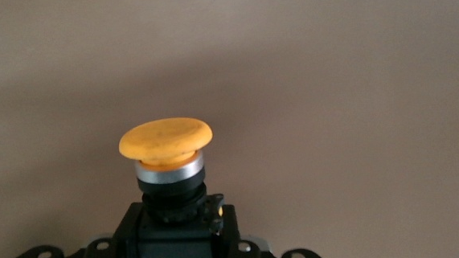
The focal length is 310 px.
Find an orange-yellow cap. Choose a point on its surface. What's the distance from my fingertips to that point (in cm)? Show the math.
Where the fingertips would meet: pixel (184, 223), depth: about 16.4 cm
Orange-yellow cap: pixel (160, 144), depth: about 13.2 cm
Forward = object depth - fingertip depth = 13.2 - 16.4 = -3.2 cm
Right of the fingertips: about -0.8 cm
Down from the fingertips: about -4.5 cm
Total distance = sqrt(forward^2 + right^2 + down^2) = sqrt((-3.2)^2 + (-0.8)^2 + (-4.5)^2) = 5.6 cm
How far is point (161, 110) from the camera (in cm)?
43.3
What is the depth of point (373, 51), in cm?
41.8
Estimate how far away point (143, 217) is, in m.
0.148
